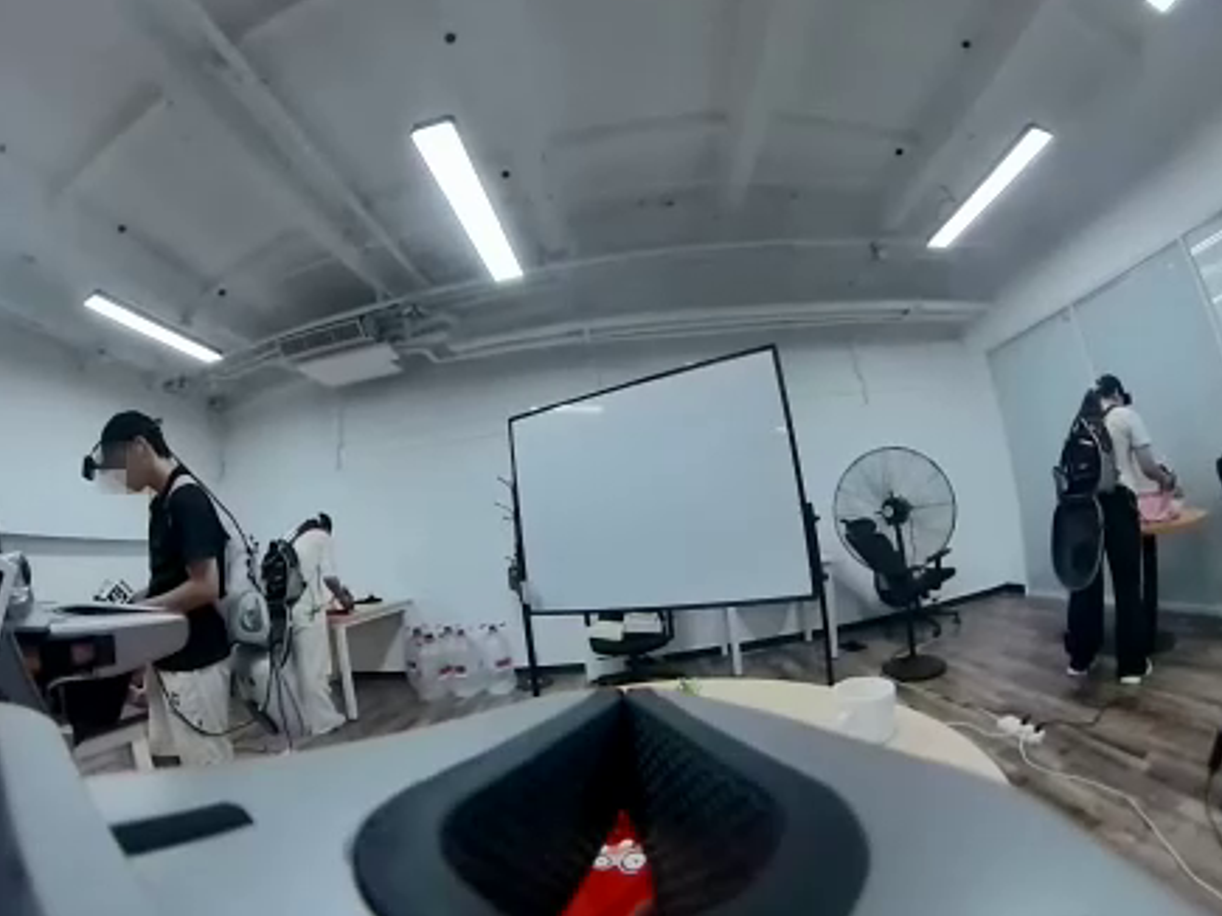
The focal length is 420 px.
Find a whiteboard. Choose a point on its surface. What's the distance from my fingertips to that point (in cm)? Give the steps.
Where the fingertips would meet: at (600, 682), depth ≈ 10.7 cm
Whiteboard: at (667, 484), depth ≈ 156.3 cm
Forward = object depth - fingertip depth = 156.3 - 10.7 = 145.6 cm
Right of the fingertips ≈ 15.6 cm
Down from the fingertips ≈ -5.0 cm
Straight-line distance = √(forward² + right² + down²) = √(145.6² + 15.6² + (-5.0)²) = 146.5 cm
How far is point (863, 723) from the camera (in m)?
0.544
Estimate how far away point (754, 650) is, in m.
3.352
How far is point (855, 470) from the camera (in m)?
2.528
